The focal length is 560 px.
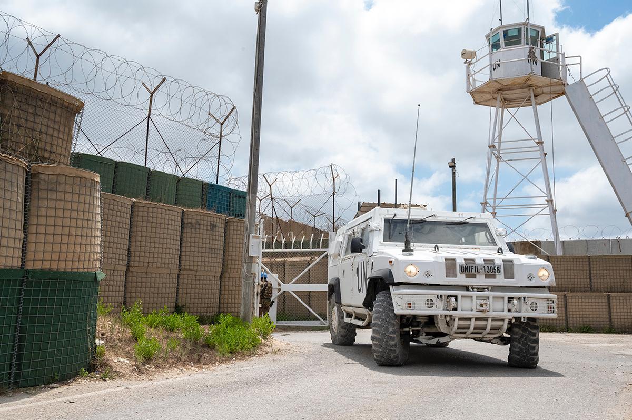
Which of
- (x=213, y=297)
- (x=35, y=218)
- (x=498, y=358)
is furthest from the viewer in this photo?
(x=213, y=297)

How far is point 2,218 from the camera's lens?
16.3ft

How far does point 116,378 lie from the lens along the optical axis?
5.88 metres

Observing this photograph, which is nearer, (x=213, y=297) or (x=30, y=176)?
(x=30, y=176)

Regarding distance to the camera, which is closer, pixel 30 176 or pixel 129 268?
pixel 30 176

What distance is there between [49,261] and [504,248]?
20.3 feet

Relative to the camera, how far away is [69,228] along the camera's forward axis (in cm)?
552

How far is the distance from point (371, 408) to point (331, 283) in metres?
6.00

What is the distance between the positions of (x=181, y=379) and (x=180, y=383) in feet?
0.89

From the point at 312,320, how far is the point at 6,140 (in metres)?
11.3

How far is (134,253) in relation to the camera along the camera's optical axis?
29.9 feet

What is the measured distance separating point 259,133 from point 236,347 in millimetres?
4027

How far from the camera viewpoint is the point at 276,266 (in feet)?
54.7

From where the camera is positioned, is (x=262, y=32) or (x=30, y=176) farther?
(x=262, y=32)

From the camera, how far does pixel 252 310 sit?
33.1 feet

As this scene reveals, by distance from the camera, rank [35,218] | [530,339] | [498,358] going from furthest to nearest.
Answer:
[498,358] → [530,339] → [35,218]

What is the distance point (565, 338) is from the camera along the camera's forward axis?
43.1 feet

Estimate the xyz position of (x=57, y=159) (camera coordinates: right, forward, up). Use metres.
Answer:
(-2.98, 6.39, 0.58)

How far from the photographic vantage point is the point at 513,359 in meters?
7.31

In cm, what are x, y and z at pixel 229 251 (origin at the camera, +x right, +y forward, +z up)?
(-173, 1118, -84)

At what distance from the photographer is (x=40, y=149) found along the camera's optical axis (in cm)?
616

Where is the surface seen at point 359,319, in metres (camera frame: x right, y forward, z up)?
(0.73, 9.29, -1.82)

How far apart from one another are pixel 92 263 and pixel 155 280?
3656 millimetres
